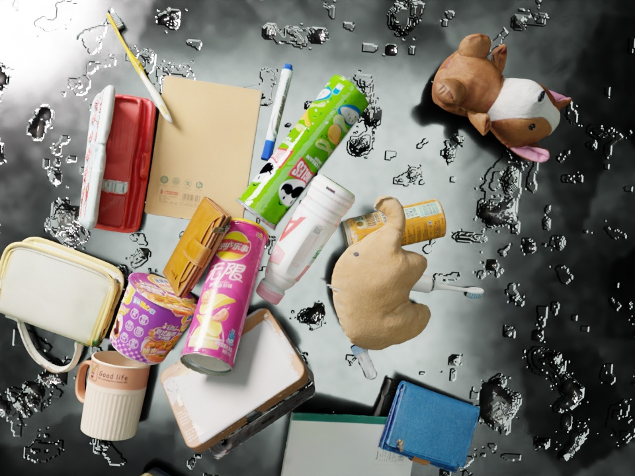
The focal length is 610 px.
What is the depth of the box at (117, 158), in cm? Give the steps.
Endpoints: (110, 85), (91, 230)
Actual size: about 20.7 cm
Size in the image = sqrt((110 - 91)^2 + (230 - 85)^2) = 146 px
Depth = focal length * actual size / size in the image = 610 * 20.7 / 146 = 86.5 cm
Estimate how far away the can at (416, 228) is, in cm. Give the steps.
Endpoints: (346, 238), (445, 216)
Actual size: about 14.8 cm
Size in the image = sqrt((445 - 346)^2 + (238 - 216)^2) = 101 px
Depth = focal length * actual size / size in the image = 610 * 14.8 / 101 = 89.4 cm
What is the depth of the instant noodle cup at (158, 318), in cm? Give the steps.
Endpoints: (164, 277), (137, 361)
Actual size: about 12.4 cm
Size in the image = sqrt((164 - 137)^2 + (361 - 277)^2) = 88 px
Depth = focal length * actual size / size in the image = 610 * 12.4 / 88 = 86.0 cm
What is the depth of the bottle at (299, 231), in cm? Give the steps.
Endpoints: (338, 184), (262, 299)
Actual size: about 19.8 cm
Size in the image = sqrt((338 - 262)^2 + (299 - 184)^2) = 138 px
Depth = focal length * actual size / size in the image = 610 * 19.8 / 138 = 87.5 cm
